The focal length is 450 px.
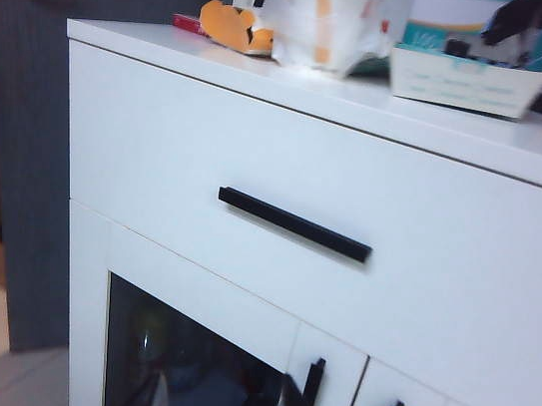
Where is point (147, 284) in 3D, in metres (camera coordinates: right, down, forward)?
(-0.141, 0.093, 0.515)

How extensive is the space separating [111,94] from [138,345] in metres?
0.333

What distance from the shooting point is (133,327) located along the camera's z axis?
0.581 meters

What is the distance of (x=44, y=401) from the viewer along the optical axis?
4.399 feet

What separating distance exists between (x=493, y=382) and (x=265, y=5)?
38.1 cm

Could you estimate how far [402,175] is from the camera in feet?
1.150

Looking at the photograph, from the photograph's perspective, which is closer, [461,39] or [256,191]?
[256,191]

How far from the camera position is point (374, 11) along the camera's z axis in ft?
1.346

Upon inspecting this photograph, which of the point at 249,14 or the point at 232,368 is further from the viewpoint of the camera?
the point at 232,368

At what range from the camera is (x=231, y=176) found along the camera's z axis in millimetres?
421

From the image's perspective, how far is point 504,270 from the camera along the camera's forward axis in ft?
1.104

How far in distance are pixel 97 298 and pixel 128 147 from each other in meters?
0.210

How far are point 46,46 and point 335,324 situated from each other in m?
0.976

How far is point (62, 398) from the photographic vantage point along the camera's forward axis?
4.465 ft

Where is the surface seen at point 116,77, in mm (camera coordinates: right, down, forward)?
(-153, -125, 450)

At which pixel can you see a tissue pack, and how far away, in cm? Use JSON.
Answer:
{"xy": [332, 15], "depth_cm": 40.5}

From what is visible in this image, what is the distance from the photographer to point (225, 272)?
1.506 feet

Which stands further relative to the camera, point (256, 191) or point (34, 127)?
point (34, 127)
